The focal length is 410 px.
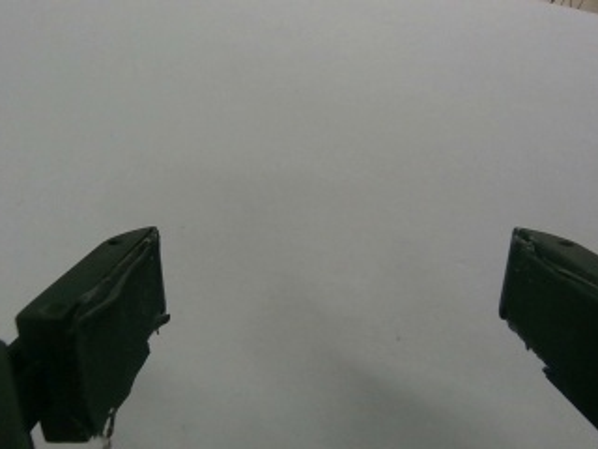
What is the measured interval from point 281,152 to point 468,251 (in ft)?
0.310

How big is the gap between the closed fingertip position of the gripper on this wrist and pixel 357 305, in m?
0.045

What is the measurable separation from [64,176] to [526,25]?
0.326 metres

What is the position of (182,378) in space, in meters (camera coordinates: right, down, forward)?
(-0.037, 0.048, 0.127)

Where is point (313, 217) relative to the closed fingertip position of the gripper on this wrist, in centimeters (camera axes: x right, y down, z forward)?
(-0.2, -0.9, 5.9)

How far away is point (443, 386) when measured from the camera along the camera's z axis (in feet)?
0.439

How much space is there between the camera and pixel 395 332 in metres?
0.143

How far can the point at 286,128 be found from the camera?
0.673 ft

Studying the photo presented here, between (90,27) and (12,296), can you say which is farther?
(90,27)

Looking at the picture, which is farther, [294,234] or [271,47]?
[271,47]

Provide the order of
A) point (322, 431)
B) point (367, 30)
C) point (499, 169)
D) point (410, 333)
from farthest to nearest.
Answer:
point (367, 30) > point (499, 169) > point (410, 333) > point (322, 431)

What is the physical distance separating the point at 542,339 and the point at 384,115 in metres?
0.161

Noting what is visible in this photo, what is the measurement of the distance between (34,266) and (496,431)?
0.544 ft

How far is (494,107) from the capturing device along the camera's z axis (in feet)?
0.769

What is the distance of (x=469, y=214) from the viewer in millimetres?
181

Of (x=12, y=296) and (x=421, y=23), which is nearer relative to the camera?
(x=12, y=296)

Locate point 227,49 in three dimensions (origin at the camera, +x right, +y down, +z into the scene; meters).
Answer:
(-0.044, -0.105, 0.244)

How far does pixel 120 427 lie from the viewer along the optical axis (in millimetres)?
116

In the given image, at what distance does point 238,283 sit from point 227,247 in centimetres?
1.6

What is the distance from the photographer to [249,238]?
0.162 m

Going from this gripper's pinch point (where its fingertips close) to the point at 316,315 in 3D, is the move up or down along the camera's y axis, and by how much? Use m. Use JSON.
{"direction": "down", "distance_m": 0.026}

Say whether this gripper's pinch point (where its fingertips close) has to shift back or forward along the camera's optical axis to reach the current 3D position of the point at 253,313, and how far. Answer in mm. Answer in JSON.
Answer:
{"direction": "forward", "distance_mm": 30}

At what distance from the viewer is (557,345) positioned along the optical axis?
77mm

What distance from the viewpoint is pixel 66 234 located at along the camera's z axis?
0.155 m

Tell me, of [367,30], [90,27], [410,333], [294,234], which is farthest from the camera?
[367,30]

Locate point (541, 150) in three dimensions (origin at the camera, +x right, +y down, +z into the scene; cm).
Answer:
(12.8, -3.9, 21.4)

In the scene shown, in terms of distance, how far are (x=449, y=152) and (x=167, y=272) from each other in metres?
0.147
